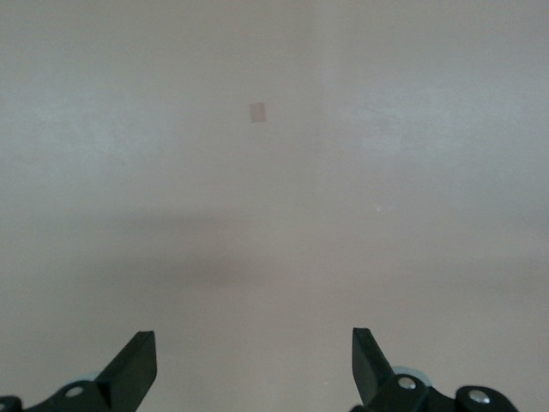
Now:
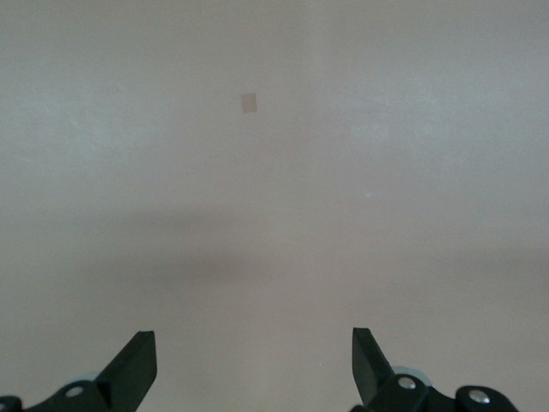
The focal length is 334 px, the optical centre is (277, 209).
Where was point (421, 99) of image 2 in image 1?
[434, 113]
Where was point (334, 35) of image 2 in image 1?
[346, 46]
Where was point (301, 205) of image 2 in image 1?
[309, 218]
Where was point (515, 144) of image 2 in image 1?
[529, 160]
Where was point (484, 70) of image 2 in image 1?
[498, 84]
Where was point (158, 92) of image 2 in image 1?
[164, 99]
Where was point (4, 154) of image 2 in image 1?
[4, 160]
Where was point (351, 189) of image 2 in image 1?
[360, 202]
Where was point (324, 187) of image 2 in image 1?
[333, 200]
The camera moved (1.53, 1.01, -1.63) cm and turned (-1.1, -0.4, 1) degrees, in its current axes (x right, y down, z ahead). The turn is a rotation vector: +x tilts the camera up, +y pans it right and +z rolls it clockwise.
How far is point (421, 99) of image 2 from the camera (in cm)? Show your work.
In image 1: (434, 113)
Lens distortion: small
Without the rotation = (434, 113) rotated by (1.1, 0.4, -1) degrees = (436, 103)
Disparity in x = 436 - 421 = 15 px
Pixels from centre = 436 - 277 = 159 px
Depth = (focal length · move right - pixels from centre · move ahead) / disparity = (334 · 1.53 - 159 · (-1.63)) / 15 = (511.02 - (-259.17)) / 15 = 770.19 / 15 = 51.3 cm
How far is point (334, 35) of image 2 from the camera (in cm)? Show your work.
In image 1: (346, 46)
Lens distortion: small
Without the rotation = (346, 46) rotated by (1.1, 0.4, -1) degrees = (346, 37)
Disparity in x = 346 - 334 = 12 px
Pixels from centre = 346 - 277 = 69 px
Depth = (focal length · move right - pixels from centre · move ahead) / disparity = (334 · 1.53 - 69 · (-1.63)) / 12 = (511.02 - (-112.47)) / 12 = 623.49 / 12 = 52.0 cm
